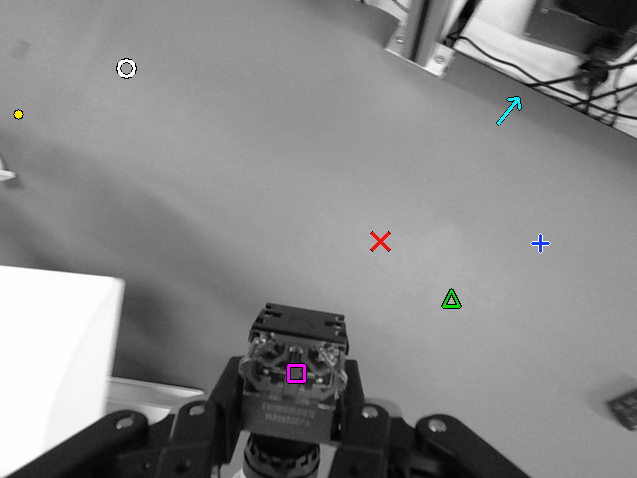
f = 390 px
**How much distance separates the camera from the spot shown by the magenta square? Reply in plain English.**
0.130 meters.

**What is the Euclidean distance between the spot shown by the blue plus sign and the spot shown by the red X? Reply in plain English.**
About 0.195 meters, straight-line.

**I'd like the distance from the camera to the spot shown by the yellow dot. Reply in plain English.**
It's roughly 0.561 meters from the lens.

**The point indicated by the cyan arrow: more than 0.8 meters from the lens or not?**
nope

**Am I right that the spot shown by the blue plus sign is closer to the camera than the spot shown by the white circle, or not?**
yep

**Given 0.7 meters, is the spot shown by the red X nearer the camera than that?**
yep

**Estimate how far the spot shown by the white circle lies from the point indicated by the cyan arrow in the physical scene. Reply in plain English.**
They're about 0.540 meters apart.

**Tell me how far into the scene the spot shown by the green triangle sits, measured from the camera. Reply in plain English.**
It's about 0.474 meters away.

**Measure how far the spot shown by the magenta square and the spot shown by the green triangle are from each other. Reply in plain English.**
Best guess: 0.384 meters.

